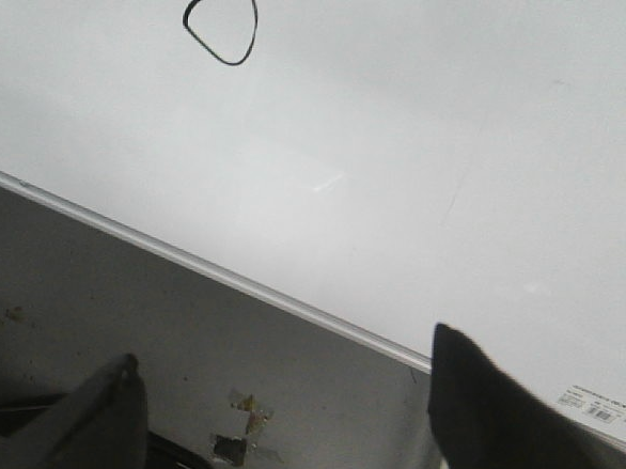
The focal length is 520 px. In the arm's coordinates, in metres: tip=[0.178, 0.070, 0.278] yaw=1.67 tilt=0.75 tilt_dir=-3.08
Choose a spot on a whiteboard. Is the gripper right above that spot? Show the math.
Whiteboard: pixel (422, 159)
Spot straight below the gripper: (278, 456)
Offset right in the image ≈ 0.098 m
Offset up in the image ≈ 0.172 m
Image right, in the arm's axes = (cos(yaw), sin(yaw)) = (cos(1.67), sin(1.67)) = (-0.099, 0.995)
Image up, in the arm's axes = (-sin(yaw), cos(yaw)) = (-0.995, -0.099)
Move = offset right × image right + offset up × image up = 0.098 × (-0.099, 0.995) + 0.172 × (-0.995, -0.099) = (-0.181, 0.080) m
New position = tip + move = (0.178, 0.070) + (-0.181, 0.080) = (-0.003, 0.150) m
Distance to move = √((-0.181)² + 0.080²) = 0.198 m
Lined up (within 0.02 m)? 0.198 ≥ 0.02, so no
